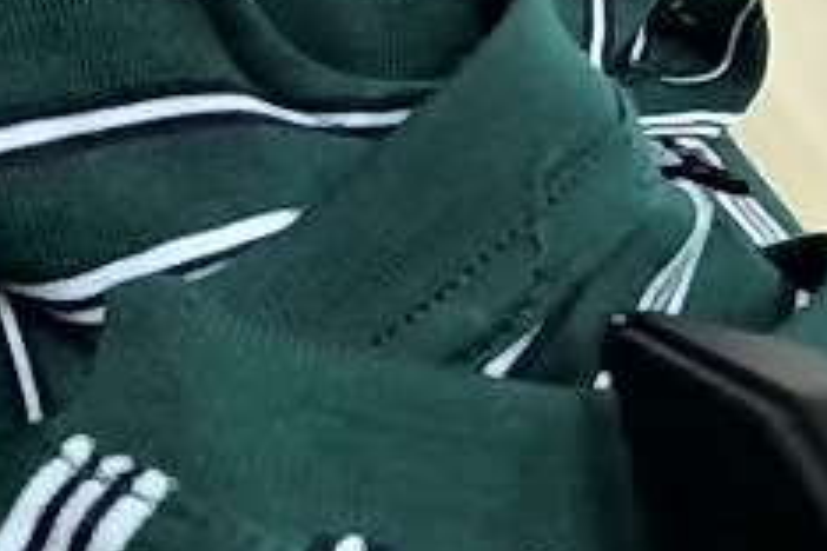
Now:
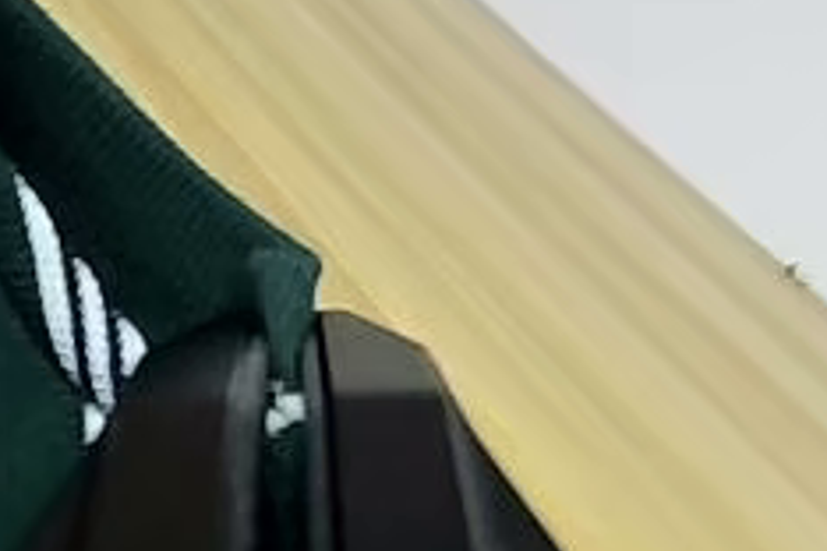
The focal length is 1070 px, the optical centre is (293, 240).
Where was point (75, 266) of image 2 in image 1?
moved
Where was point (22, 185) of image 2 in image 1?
moved
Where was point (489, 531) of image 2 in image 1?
on the gripper
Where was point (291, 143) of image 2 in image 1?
out of view
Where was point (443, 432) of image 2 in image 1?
on the gripper
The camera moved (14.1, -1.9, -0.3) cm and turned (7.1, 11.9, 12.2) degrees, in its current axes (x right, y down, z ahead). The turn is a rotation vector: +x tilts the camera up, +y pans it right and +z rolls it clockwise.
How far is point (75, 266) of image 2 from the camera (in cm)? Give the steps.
Same point in image 1: it moved, so can't triangulate
Depth ~ 10.4 cm
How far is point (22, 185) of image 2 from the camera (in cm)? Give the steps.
Same point in image 1: it moved, so can't triangulate
Depth ~ 10.4 cm
